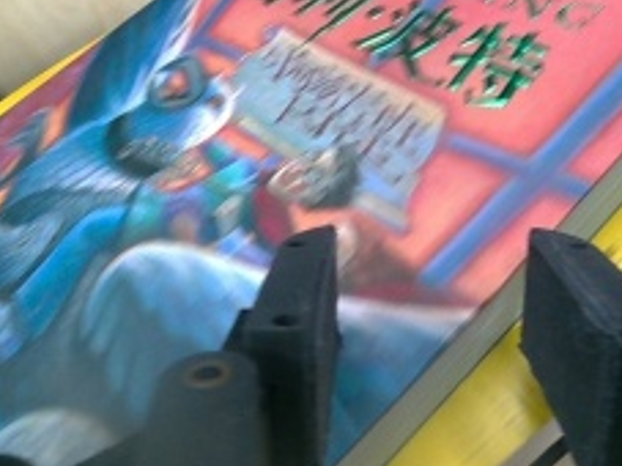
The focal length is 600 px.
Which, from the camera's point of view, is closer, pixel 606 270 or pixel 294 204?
pixel 606 270

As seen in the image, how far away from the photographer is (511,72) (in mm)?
127

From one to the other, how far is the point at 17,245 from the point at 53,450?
0.070 metres

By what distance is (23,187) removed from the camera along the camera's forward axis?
0.177 m

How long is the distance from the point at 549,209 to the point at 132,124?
12.1 centimetres

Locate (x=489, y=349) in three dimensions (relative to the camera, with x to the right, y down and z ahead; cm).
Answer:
(3.3, 2.1, 10.6)

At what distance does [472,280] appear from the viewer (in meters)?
0.098

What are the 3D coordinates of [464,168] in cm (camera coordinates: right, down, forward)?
(3.0, -1.3, 11.3)

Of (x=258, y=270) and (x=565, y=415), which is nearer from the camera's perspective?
(x=565, y=415)

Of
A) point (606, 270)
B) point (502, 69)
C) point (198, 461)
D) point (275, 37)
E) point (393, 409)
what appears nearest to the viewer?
point (198, 461)

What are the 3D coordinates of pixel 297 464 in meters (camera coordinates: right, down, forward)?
(-0.001, 0.027, 0.069)

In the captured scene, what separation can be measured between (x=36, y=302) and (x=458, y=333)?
0.092m

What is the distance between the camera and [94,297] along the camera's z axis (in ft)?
0.429

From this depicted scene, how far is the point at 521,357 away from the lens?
0.109 metres

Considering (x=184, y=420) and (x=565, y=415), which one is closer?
(x=184, y=420)

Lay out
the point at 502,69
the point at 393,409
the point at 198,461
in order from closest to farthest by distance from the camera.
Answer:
the point at 198,461, the point at 393,409, the point at 502,69

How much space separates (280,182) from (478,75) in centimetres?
5.2

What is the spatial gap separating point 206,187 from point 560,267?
86 mm

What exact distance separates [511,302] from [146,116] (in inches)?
4.65

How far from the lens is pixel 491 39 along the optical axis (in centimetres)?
13.7

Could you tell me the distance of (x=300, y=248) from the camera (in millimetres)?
87

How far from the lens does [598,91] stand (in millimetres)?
113

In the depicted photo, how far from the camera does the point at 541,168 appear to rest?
105 mm
